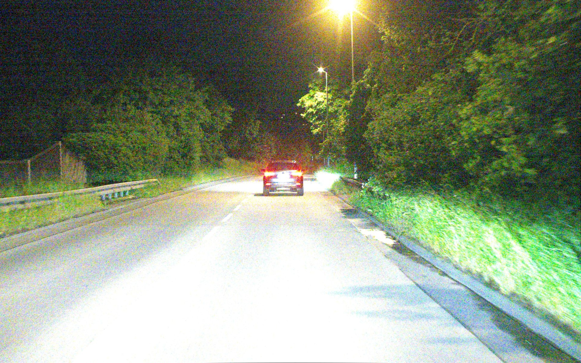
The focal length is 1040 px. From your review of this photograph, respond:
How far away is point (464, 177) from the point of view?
59.8 ft

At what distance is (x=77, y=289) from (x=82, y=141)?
26.0 m

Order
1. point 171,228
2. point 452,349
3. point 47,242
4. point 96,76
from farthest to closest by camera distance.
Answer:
1. point 96,76
2. point 171,228
3. point 47,242
4. point 452,349

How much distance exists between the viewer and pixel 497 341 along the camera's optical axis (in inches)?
353

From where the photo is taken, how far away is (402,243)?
19.4m

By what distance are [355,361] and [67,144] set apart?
87.1ft

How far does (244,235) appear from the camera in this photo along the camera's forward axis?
2188 cm

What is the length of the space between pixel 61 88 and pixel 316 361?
40231mm

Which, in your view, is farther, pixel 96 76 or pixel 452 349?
pixel 96 76

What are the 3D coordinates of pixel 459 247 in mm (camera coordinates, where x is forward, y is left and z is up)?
(13730, -2265, -915)

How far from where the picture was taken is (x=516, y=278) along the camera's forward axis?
35.4 ft

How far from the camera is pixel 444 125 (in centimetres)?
1918

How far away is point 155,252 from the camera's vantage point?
18.0 meters

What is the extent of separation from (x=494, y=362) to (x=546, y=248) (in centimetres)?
224

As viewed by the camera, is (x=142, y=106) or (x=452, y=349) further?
(x=142, y=106)

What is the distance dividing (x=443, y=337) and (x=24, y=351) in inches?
143

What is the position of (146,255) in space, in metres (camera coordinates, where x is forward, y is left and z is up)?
(17.23, 2.36, -1.29)

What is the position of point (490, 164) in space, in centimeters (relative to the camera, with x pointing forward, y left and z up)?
(1463, -286, 18)

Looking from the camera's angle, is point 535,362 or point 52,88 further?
point 52,88

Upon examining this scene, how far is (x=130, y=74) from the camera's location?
193ft

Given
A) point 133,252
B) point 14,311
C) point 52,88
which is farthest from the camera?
point 52,88

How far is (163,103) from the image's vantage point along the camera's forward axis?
5817 centimetres

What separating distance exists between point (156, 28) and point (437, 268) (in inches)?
2118
